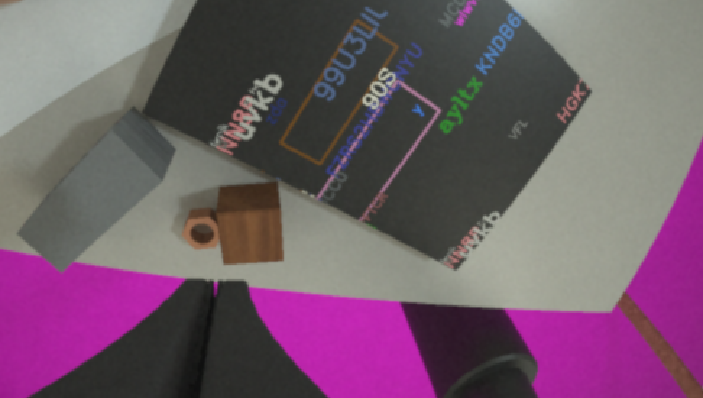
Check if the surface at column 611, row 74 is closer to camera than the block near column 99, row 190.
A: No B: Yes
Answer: A
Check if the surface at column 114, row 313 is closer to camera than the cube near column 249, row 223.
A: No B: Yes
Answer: A
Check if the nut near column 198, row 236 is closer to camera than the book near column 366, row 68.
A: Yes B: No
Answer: B
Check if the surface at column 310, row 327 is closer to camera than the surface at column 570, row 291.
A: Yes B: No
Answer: B
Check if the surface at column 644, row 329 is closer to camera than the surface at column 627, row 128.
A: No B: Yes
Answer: A
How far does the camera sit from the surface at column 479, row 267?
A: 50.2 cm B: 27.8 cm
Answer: B
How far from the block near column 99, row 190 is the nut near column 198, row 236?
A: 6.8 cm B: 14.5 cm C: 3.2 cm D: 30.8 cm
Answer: A
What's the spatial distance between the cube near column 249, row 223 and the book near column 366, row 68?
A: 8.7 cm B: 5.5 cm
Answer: A
